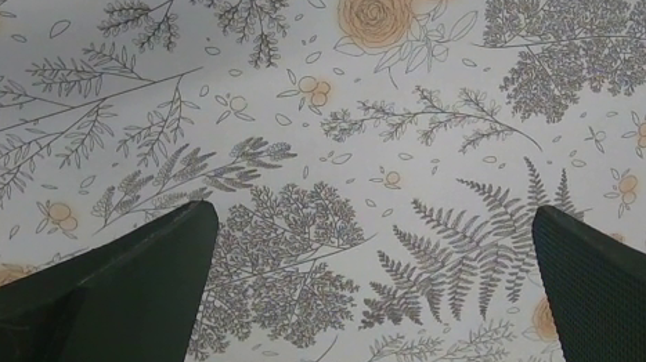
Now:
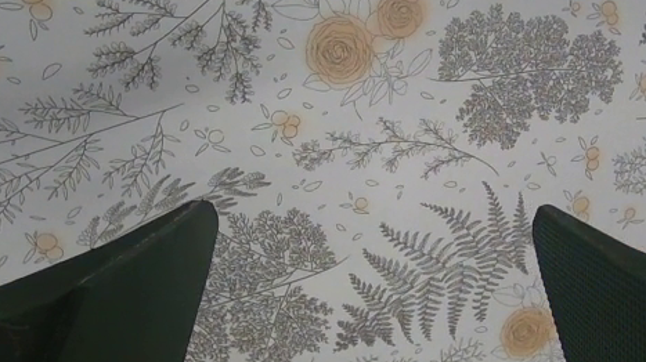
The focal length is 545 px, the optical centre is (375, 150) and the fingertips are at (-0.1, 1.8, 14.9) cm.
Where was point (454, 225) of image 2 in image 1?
[491, 203]
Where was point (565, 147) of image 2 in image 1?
[616, 122]
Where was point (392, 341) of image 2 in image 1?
[419, 320]
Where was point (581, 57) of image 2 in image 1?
[642, 23]
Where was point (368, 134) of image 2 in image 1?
[403, 104]
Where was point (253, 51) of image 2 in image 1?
[280, 10]
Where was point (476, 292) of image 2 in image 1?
[510, 272]
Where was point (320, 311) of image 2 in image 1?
[345, 288]
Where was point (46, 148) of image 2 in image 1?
[56, 113]
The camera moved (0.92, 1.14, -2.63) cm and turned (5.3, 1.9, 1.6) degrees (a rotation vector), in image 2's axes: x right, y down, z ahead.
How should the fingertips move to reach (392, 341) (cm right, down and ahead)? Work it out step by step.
In image 1: (419, 320)
Lens distortion: small
Without the rotation = (419, 320) rotated by (-5.3, -1.9, -1.6) degrees = (408, 376)
Parallax in y = 376 - 341 = 35 px
Pixels from centre = 376 - 150 = 226 px
Depth = (focal length · move down - pixels from centre · move ahead) / parallax = (545 · 1.14 - 226 · (-2.63)) / 35 = (621.3 - (-594.38)) / 35 = 1215.68 / 35 = 34.7 cm
Right of the camera ≈ 1.1 cm
Down from the camera ≈ 12.3 cm
From the fingertips = (right, down, depth) - fingertips = (1.1, 12.3, 34.7) - (-0.1, 1.8, 14.9) = (1.2, 10.5, 19.8) cm
If I closed now, would that point be between the fingertips? no
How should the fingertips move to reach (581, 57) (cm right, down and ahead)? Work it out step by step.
In image 1: (642, 23)
Lens distortion: small
Without the rotation = (642, 23) rotated by (-5.3, -1.9, -1.6) degrees = (613, 70)
Parallax in x = 613 - 581 = 32 px
Pixels from centre = 613 - 375 = 238 px
Depth = (focal length · move right - pixels from centre · move ahead) / parallax = (545 · 0.92 - 238 · (-2.63)) / 32 = (501.4 - (-625.94)) / 32 = 1127.34 / 32 = 35.2 cm
Right of the camera ≈ 13.5 cm
Down from the camera ≈ -6.1 cm
From the fingertips = (right, down, depth) - fingertips = (13.5, -6.1, 35.2) - (-0.1, 1.8, 14.9) = (13.6, -7.9, 20.3) cm
If I closed now, would that point be between the fingertips? no
